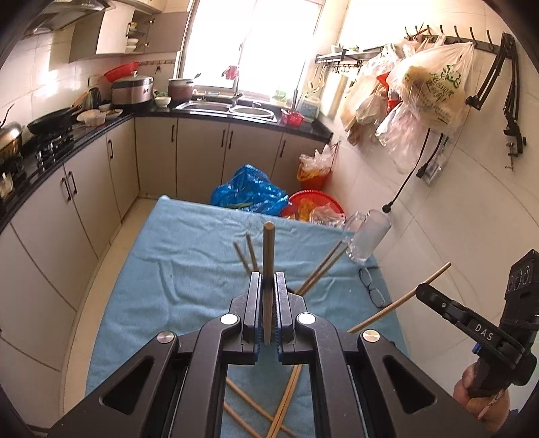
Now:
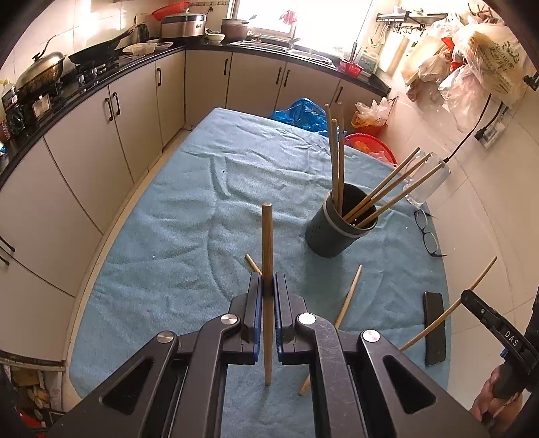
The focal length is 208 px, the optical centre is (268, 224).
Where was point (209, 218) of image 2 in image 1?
[165, 323]
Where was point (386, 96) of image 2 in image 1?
[329, 142]
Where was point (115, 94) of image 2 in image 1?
[70, 173]
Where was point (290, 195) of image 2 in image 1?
[231, 290]
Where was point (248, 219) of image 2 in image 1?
[197, 320]
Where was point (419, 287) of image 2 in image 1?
hidden
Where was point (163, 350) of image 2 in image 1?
on the gripper
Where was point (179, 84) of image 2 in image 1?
[130, 153]
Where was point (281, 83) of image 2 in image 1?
[226, 145]
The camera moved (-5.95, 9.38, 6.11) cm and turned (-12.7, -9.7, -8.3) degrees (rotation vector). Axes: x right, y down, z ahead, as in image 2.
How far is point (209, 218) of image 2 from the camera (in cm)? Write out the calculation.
Same point in image 1: (165, 323)
Lens distortion: too large to triangulate
Depth: about 32.6 cm
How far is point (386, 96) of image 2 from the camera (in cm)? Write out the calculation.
Same point in image 1: (329, 142)
Lens distortion: too large to triangulate
Depth: about 103.5 cm
